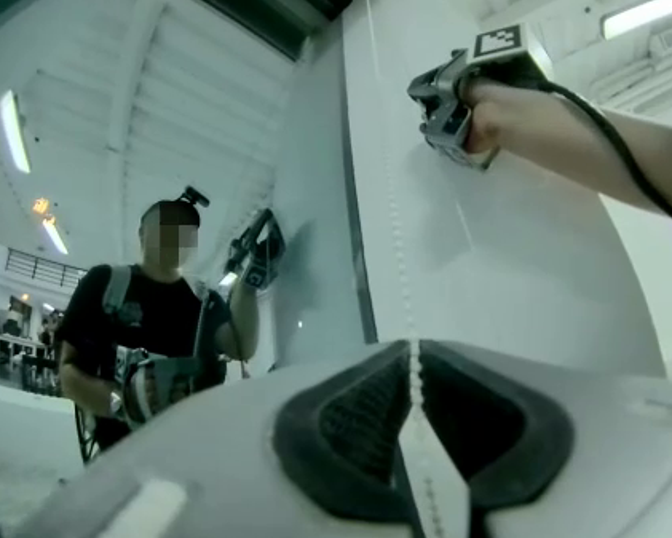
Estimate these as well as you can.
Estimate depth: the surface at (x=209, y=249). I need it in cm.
Roughly 392.5 cm.
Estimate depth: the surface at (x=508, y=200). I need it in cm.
Roughly 22.1 cm.
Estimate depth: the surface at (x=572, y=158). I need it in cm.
Roughly 11.8 cm.
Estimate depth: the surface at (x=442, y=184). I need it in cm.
Roughly 29.2 cm.
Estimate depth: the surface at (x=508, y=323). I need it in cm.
Roughly 21.5 cm.
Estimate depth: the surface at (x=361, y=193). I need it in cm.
Roughly 41.9 cm.
